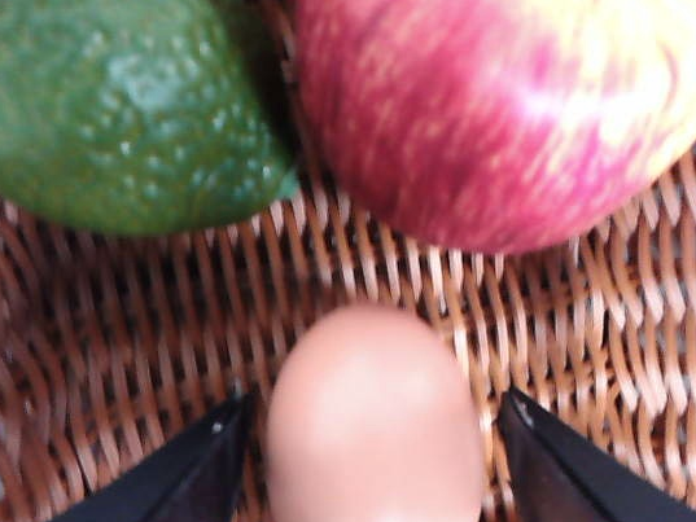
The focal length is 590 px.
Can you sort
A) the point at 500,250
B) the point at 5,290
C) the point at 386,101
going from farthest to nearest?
1. the point at 5,290
2. the point at 500,250
3. the point at 386,101

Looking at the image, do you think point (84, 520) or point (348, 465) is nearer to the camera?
point (84, 520)

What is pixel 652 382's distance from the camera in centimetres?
13.7

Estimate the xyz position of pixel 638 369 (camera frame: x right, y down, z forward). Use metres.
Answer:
(0.070, 0.026, 0.139)

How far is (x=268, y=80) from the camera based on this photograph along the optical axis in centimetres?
10.2

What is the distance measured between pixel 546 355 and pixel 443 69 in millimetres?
95

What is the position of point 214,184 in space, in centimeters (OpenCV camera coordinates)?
(-2.2, -1.3, 10.1)

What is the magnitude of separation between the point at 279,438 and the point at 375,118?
62 mm

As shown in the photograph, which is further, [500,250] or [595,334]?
[595,334]

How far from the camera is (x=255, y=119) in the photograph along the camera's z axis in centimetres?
10.0

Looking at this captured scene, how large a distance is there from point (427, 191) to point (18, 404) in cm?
9.7

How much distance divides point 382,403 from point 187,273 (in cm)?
5.9

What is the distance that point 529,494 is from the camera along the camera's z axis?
0.105m

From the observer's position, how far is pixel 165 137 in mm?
93

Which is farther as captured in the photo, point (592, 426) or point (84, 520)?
point (592, 426)

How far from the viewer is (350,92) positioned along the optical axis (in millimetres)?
81

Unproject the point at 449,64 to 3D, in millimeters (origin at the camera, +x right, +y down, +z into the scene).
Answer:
(12, -24, 71)

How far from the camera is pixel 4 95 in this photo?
8.5 centimetres

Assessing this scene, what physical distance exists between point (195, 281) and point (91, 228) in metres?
0.039

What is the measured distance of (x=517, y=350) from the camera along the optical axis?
0.471 feet

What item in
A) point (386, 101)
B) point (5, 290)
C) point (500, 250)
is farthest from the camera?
point (5, 290)

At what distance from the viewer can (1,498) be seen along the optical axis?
0.386 feet
